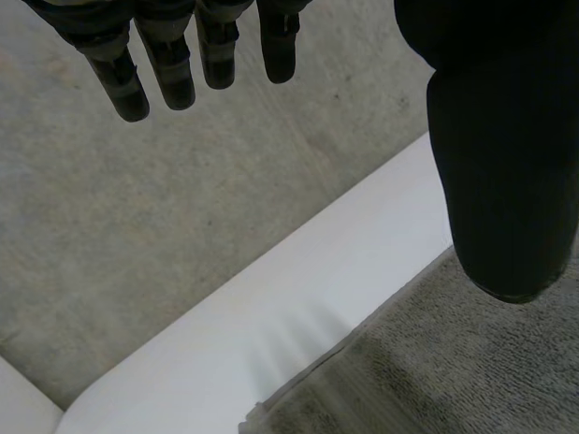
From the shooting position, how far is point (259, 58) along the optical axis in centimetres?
60.3

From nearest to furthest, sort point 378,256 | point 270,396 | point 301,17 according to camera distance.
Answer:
1. point 270,396
2. point 378,256
3. point 301,17

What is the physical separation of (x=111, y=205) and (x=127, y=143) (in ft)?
0.32

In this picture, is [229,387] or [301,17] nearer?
[229,387]

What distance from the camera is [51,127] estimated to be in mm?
526

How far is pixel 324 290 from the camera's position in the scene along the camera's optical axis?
429mm

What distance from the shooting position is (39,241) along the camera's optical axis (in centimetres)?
54.0

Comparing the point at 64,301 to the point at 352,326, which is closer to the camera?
the point at 352,326

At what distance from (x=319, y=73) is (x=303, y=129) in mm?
100

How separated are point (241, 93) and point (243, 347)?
0.40m

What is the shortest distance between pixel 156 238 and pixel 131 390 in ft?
0.74

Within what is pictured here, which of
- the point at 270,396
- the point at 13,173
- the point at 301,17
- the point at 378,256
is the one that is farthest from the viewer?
the point at 301,17

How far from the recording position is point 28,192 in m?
0.53

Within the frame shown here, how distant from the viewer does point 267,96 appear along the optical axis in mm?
616

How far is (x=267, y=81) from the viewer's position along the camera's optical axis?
61.3cm

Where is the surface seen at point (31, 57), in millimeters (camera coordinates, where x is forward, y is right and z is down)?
(508, -356, -220)

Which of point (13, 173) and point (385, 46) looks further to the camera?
point (385, 46)

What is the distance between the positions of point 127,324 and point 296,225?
12.79 inches

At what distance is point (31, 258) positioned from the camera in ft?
1.77

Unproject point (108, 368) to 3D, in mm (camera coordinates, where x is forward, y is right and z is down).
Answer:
(593, -296, 248)

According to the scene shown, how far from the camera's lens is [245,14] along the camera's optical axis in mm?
588

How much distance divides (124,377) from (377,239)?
415 mm

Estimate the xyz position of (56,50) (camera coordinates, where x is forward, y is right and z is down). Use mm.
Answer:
(516, -326, -234)
